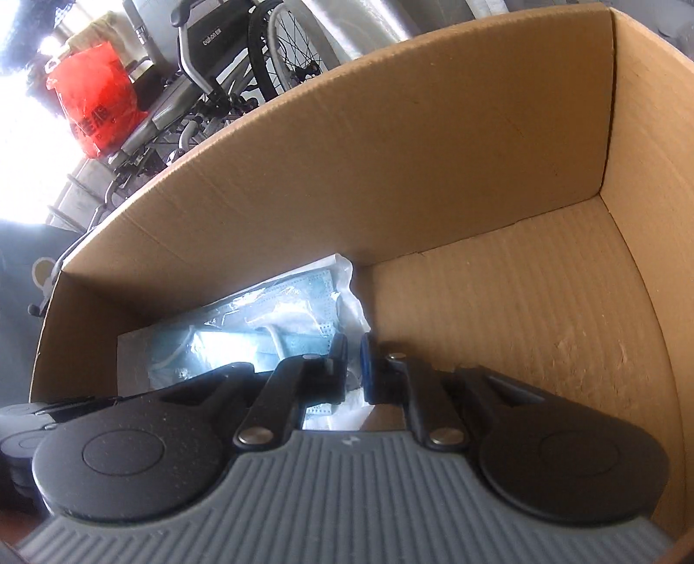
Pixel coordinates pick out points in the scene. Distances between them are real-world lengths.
Input: Let me check the distance from point (286, 292) to point (574, 277). A rough figure will do.
Output: About 143 mm
Input: How far is point (332, 277) to point (232, 272)? A rough figure will do.
Output: About 59 mm
Input: How much deeper does point (280, 35) sit in the image than point (498, 397)? A rough figure will do.
Output: About 771 mm
Input: Point (332, 277) or point (574, 277): which one is nearer the camera?
Output: Point (574, 277)
